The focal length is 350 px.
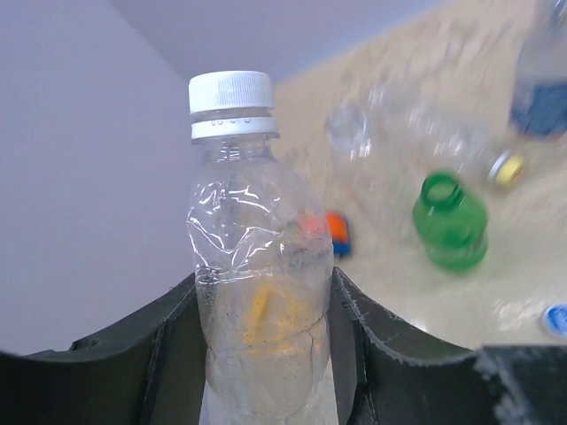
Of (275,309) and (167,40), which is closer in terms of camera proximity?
(275,309)

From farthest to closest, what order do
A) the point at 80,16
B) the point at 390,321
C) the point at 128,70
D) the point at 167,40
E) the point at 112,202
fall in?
the point at 167,40 → the point at 128,70 → the point at 80,16 → the point at 112,202 → the point at 390,321

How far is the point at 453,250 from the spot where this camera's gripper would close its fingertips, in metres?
0.213

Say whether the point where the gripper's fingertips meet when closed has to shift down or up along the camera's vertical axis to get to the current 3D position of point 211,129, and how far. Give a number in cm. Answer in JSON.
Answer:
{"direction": "up", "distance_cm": 5.3}

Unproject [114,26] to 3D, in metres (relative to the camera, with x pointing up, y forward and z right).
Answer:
(0.290, 0.522, -0.267)

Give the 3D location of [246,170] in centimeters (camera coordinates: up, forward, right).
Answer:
(1.5, 11.4, -1.4)

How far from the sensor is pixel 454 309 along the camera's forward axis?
1.178 ft

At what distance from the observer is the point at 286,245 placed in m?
0.111

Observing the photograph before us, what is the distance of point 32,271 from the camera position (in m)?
0.315

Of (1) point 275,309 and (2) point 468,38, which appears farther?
(2) point 468,38

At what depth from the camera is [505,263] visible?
0.353 m

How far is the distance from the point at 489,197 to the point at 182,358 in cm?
39.2

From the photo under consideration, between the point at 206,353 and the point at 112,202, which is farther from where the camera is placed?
the point at 112,202

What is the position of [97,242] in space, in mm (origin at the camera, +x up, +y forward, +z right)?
(-30, 386, -215)

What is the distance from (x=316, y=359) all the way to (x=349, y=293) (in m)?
0.027

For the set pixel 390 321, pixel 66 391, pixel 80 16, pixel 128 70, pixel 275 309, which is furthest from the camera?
pixel 128 70

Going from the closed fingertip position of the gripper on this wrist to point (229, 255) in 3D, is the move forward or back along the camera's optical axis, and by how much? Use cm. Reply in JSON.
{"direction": "back", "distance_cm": 4.2}

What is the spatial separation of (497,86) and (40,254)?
553mm

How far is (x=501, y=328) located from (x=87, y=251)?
0.433m

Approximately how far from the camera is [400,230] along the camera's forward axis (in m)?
0.420

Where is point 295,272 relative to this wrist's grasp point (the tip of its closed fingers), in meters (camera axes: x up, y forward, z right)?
(0.006, -0.037, 0.010)

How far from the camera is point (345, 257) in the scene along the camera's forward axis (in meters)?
0.440

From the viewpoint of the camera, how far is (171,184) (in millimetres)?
528

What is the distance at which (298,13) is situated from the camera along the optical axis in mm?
567

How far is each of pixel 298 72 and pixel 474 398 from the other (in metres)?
0.657

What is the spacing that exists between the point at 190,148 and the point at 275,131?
0.519 metres

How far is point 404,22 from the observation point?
1.818 feet
